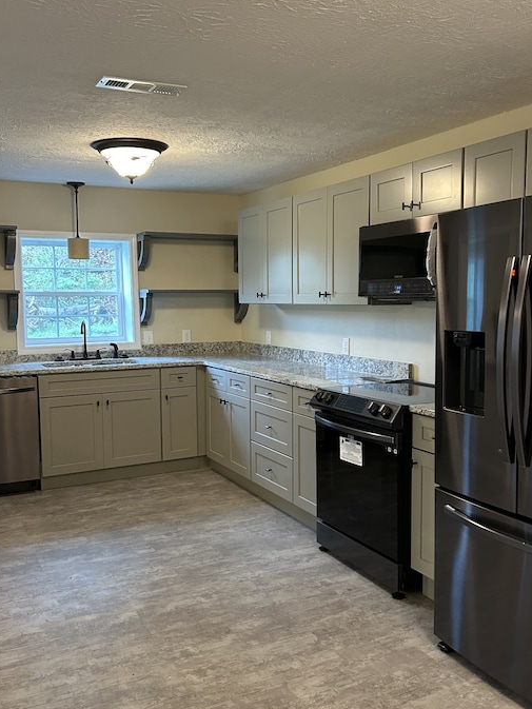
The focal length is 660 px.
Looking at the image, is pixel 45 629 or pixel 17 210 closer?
pixel 45 629

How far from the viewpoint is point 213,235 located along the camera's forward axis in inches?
224

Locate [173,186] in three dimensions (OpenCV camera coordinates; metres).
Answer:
(-0.76, -1.38, 5.45)

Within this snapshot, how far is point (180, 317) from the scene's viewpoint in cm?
594

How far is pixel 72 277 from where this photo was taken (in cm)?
556

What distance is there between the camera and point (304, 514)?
13.7ft

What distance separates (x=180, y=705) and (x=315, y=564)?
135 centimetres

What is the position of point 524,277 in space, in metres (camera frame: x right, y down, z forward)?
(0.88, -0.26, 2.21)

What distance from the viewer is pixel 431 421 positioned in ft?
9.68

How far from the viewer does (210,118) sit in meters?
3.25

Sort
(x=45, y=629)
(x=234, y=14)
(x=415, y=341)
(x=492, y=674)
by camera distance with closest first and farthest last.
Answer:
(x=234, y=14) → (x=492, y=674) → (x=45, y=629) → (x=415, y=341)

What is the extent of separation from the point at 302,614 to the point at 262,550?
0.79 metres

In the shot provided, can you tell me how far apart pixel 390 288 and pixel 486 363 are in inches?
46.3

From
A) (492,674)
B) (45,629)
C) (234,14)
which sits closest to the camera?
(234,14)

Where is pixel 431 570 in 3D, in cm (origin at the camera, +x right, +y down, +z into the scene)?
(76, 99, 298)

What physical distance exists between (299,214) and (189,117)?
1.36m

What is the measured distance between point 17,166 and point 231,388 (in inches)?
84.5

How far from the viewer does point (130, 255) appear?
568 cm

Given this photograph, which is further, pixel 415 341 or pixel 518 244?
pixel 415 341

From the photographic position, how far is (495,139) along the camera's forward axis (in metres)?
2.88

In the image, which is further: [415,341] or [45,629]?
[415,341]

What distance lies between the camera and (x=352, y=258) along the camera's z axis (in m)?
3.90

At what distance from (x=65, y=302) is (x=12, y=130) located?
2.20m
